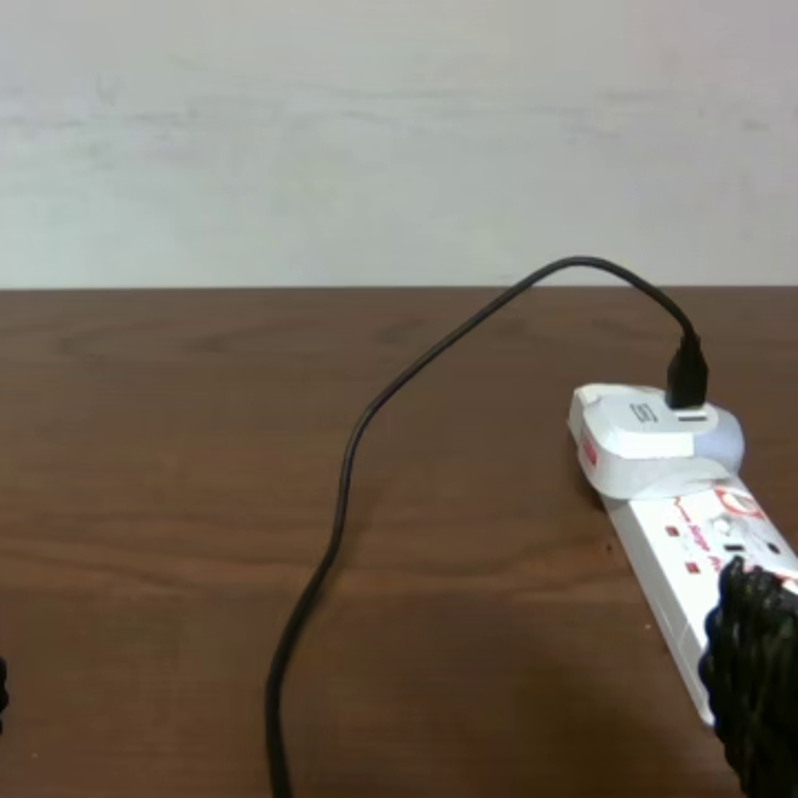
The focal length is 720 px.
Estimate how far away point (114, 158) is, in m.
0.57
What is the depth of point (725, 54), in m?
0.51
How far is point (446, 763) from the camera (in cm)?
25.1
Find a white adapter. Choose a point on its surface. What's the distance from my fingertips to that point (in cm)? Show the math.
Where the fingertips would meet: pixel (335, 660), depth ≈ 9.5 cm
White adapter: pixel (661, 455), depth ≈ 31.8 cm
Forward = object depth - fingertip depth = 31.8 - 9.5 = 22.3 cm
Right of the fingertips ≈ 14.4 cm
Down from the fingertips ≈ -0.8 cm
Distance = √(forward² + right² + down²) = √(22.3² + 14.4² + (-0.8)²) = 26.6 cm
